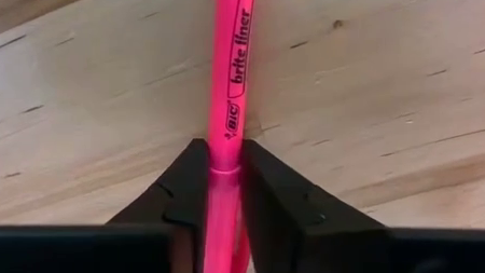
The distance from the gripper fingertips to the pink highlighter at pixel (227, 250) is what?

32 mm

